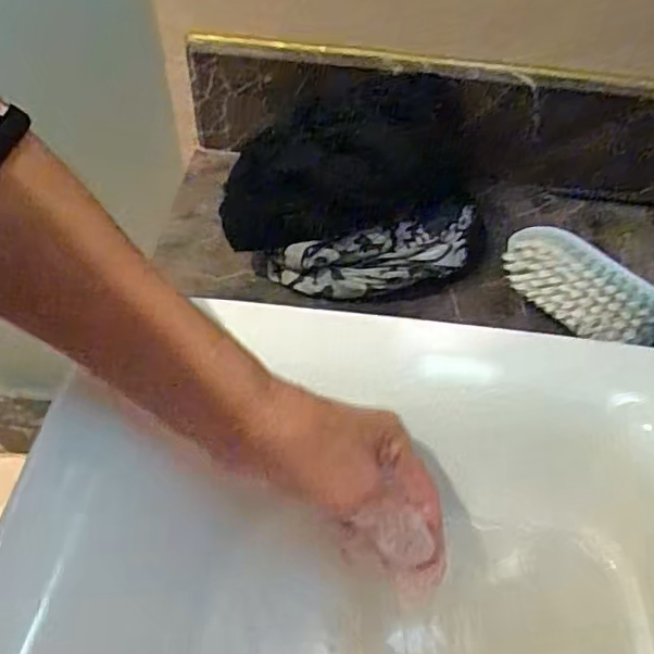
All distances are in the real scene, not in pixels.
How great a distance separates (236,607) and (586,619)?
15.9 centimetres

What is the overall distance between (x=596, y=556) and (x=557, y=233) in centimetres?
19.9

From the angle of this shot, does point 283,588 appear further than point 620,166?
No

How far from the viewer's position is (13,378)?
1.014 m

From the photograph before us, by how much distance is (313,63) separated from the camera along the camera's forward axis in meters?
0.490

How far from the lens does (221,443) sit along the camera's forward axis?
317 millimetres

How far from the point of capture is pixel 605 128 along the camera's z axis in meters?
0.466

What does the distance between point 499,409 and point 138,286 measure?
18.7cm

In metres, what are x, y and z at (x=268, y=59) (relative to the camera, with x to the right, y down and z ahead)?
(-0.042, -0.192, 0.494)

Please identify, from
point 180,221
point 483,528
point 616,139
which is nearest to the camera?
point 483,528

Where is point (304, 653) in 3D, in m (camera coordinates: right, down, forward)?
(-0.010, 0.145, 0.307)

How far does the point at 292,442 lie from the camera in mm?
280

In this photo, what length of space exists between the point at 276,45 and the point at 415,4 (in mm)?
103

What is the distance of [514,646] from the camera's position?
12.21 inches

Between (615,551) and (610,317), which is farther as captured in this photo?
(610,317)

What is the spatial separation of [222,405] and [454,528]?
14.0 cm

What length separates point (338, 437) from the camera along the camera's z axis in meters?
0.286

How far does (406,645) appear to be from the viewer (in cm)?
30.9

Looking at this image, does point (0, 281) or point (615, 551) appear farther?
point (615, 551)

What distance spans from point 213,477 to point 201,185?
0.298 m

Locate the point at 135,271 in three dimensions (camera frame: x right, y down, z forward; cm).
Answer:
(-7.7, -2.2, 27.6)

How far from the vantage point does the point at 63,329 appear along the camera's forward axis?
0.940ft

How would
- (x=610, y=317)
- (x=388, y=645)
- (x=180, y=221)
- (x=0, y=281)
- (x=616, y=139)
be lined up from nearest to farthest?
1. (x=0, y=281)
2. (x=388, y=645)
3. (x=610, y=317)
4. (x=616, y=139)
5. (x=180, y=221)
